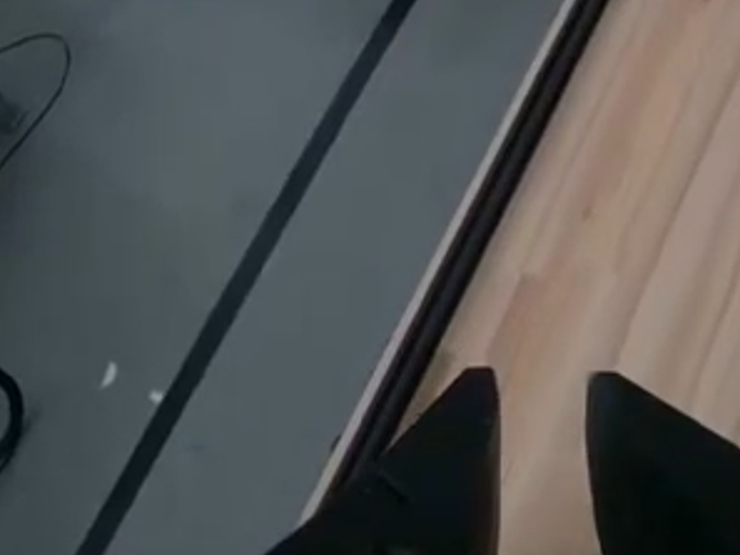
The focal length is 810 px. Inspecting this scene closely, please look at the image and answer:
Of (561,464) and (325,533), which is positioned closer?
(325,533)

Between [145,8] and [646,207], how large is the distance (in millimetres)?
2418

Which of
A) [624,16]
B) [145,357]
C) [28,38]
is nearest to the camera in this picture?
[624,16]

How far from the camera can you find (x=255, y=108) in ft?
7.204

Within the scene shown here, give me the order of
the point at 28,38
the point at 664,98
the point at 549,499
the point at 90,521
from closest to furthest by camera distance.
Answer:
the point at 549,499
the point at 664,98
the point at 90,521
the point at 28,38

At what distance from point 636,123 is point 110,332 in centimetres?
169.0

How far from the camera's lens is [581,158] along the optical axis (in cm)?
61.9

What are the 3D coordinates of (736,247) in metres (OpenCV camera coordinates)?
(0.251, -0.021, 0.527)

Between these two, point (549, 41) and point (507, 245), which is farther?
point (549, 41)

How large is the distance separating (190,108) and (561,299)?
1.919m

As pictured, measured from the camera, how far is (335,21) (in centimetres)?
220.6

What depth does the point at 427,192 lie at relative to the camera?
1.796 meters

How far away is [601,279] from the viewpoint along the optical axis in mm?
566

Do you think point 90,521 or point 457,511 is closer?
point 457,511

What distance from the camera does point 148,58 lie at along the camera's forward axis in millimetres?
2523

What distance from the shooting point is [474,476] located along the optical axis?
0.244 ft

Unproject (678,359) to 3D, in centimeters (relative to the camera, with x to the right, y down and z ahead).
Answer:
(20.5, 5.5, 51.4)

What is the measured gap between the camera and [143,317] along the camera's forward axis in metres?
2.033

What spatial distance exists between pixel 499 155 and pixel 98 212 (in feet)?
6.084

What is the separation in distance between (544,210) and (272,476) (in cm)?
118.3

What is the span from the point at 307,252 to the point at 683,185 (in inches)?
53.85

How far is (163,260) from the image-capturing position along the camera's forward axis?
2.089 meters

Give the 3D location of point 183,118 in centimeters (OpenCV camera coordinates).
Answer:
(-51.1, -44.4, 231.9)
